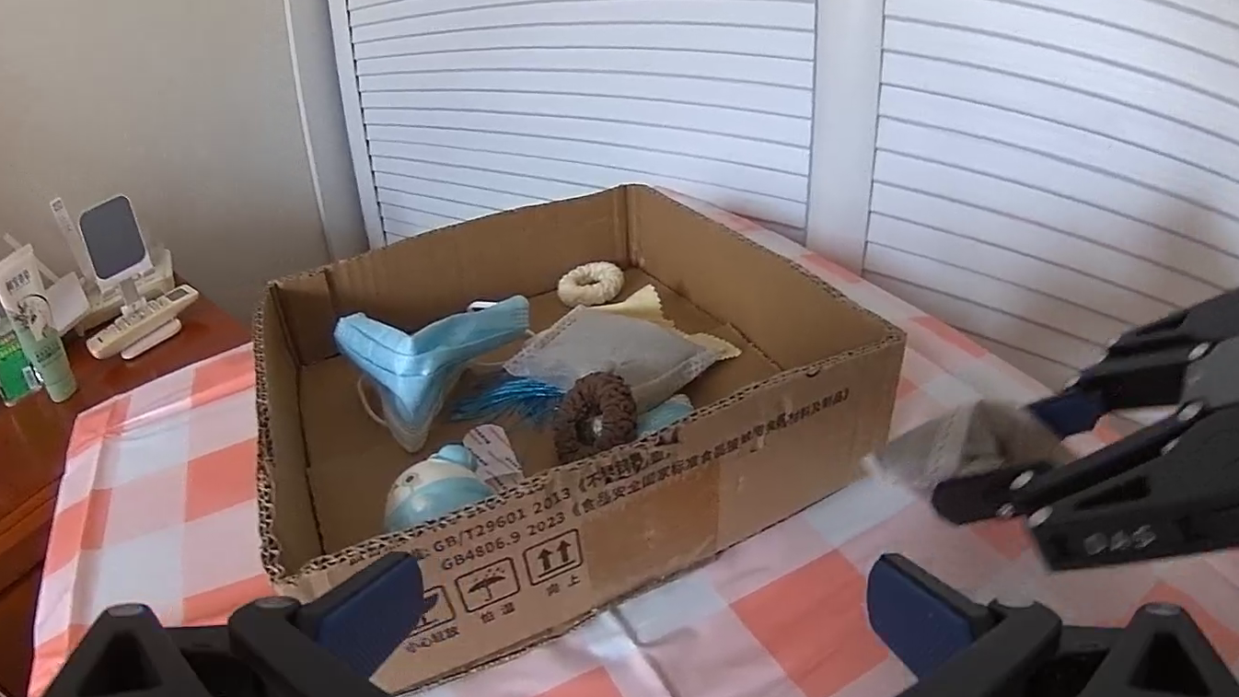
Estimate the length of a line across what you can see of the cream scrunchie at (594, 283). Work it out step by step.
Actual size ~ 4.1 cm
Edge pixels: (558, 285), (622, 282)
Size in the image = sqrt((622 - 558)**2 + (285 - 282)**2) = 64 px
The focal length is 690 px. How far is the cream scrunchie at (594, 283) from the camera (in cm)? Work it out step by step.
Depth = focal length * actual size / size in the image = 690 * 4.1 / 64 = 44.2 cm
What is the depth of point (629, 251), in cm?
46.7
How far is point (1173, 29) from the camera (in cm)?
27.9
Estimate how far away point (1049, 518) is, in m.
0.169
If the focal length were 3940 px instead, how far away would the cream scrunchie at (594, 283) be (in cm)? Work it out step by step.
Depth = focal length * actual size / size in the image = 3940 * 4.1 / 64 = 252.4 cm
